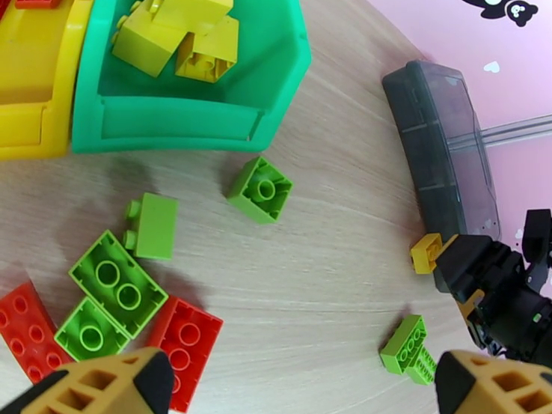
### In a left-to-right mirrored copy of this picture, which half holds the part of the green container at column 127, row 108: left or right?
Right.

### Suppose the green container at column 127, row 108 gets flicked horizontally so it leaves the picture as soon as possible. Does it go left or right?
Left.

